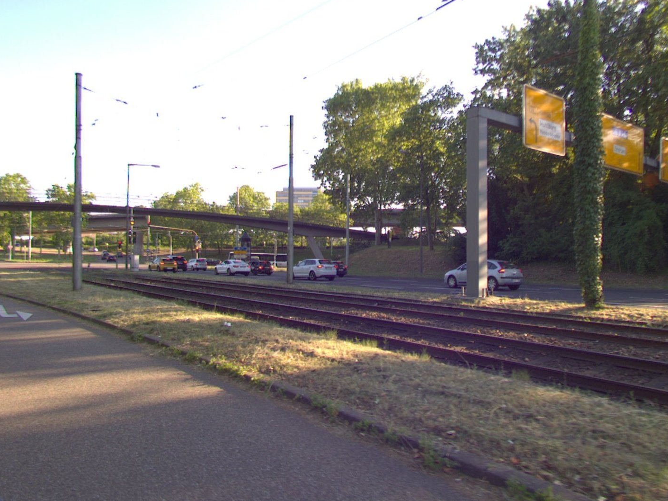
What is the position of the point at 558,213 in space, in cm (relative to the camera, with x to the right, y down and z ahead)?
(1670, -266, 3460)

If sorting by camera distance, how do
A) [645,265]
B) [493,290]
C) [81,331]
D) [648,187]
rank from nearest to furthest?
[81,331], [493,290], [645,265], [648,187]

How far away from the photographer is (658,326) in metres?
9.49

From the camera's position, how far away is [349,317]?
38.1 feet

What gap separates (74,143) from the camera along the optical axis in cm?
1825

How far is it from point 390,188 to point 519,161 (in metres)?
16.2

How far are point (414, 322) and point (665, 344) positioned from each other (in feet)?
16.0

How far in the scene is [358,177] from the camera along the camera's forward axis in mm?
60295

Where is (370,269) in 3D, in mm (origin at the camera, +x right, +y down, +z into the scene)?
(3783, 1823, 47509)

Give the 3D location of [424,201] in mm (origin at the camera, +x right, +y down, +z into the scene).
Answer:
(8498, -4496, 43689)

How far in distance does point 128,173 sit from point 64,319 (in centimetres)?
3694

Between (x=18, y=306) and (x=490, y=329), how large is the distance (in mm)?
14589

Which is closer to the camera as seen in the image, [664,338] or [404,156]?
[664,338]

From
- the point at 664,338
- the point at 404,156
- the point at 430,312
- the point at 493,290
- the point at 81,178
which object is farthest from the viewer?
the point at 404,156

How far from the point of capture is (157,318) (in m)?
10.5

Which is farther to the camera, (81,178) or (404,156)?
(404,156)

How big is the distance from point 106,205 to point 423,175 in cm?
3236

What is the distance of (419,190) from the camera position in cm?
4433

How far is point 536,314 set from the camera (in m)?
11.7

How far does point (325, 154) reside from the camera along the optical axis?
2109 inches

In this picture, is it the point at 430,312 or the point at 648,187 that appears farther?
the point at 648,187

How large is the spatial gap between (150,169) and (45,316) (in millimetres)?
36454

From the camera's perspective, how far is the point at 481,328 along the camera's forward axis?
1027 centimetres
